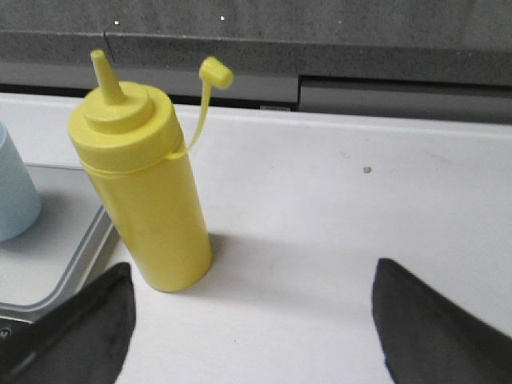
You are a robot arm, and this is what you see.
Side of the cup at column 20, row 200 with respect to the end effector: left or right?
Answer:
I'd say left.
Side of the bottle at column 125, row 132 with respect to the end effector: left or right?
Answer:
I'd say left.
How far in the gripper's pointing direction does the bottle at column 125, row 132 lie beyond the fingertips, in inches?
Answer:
That'd be 4.3 inches.
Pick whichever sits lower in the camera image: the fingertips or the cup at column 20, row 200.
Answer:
In the camera image, the fingertips appear lower than the cup at column 20, row 200.
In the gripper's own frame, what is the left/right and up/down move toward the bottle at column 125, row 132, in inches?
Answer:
Shift 2.9 inches to the left and 0.9 inches up.
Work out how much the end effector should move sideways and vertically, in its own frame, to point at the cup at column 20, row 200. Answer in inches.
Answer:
The sideways and vertical offset from the gripper's axis to the cup at column 20, row 200 is 7.4 inches to the left and 2.1 inches down.
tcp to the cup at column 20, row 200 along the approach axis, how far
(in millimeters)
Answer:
190 millimeters along the approach axis.
